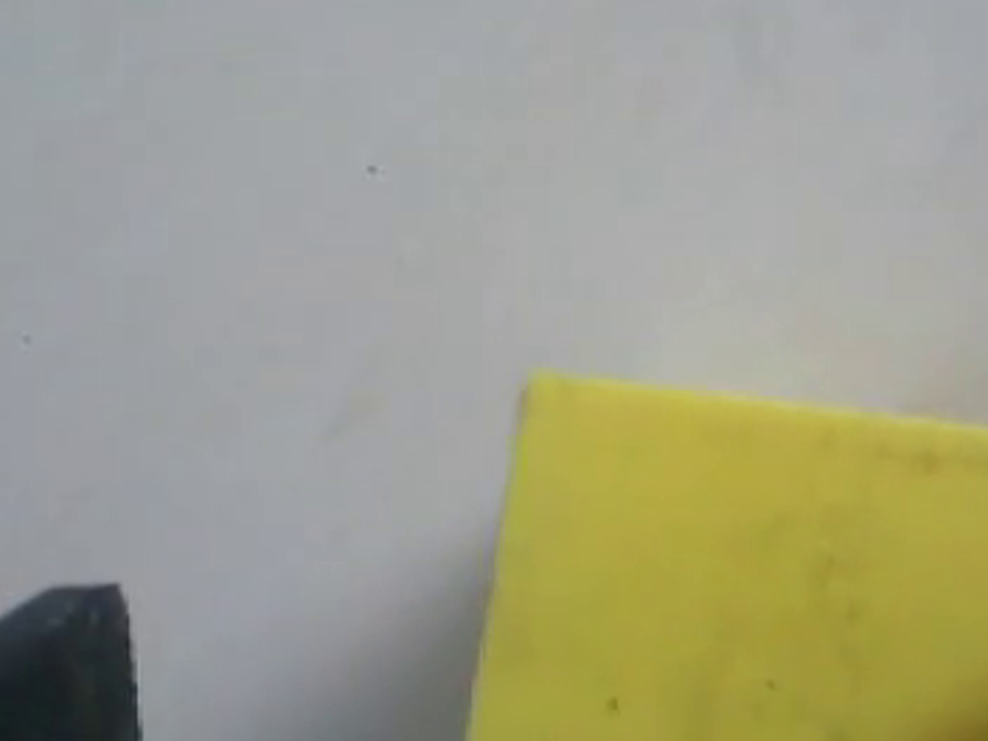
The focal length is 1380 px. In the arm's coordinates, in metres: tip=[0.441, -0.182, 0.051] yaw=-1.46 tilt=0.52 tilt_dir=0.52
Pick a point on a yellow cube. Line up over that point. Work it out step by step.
Yellow cube: pixel (781, 686)
Spot straight below the gripper: (663, 671)
Error right in the image ≈ 0.011 m
Error up in the image ≈ -0.001 m
Image right, in the arm's axes = (cos(yaw), sin(yaw)) = (cos(-1.46), sin(-1.46)) = (0.111, -0.994)
Image up, in the arm's axes = (-sin(yaw), cos(yaw)) = (0.994, 0.111)
Move = error right * image right + error up * image up = 0.011 * (0.111, -0.994) + (-0.001) * (0.994, 0.111) = (0.000, -0.011) m
New position = tip + move = (0.441, -0.182) + (0.000, -0.011) = (0.441, -0.193) m
Length of the move = sqrt(0.000^2 + (-0.011)^2) = 0.011 m
Lined up before the move (within 0.02 m)? 0.011 < 0.02, so yes
